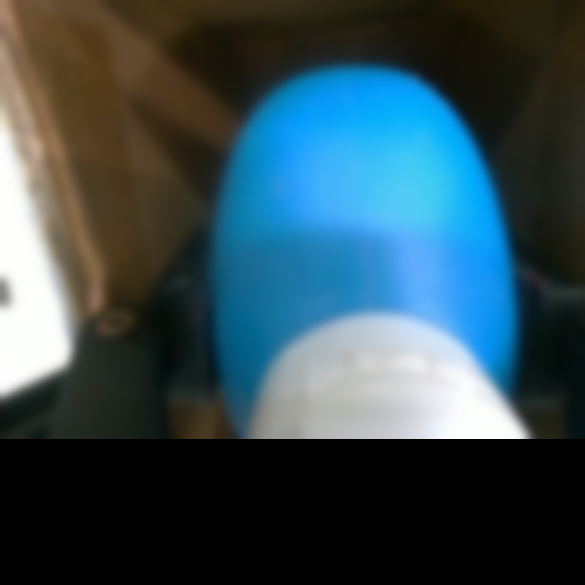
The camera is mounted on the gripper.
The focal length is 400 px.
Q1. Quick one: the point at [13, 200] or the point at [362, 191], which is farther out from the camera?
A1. point at [13, 200]

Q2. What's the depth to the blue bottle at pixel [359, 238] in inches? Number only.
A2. 2.7

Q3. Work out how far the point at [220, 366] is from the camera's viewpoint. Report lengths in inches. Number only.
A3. 3.1

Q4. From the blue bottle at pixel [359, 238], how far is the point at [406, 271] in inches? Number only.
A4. 0.4

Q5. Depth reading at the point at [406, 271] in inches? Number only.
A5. 2.7

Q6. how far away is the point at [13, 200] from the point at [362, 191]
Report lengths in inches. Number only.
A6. 10.8

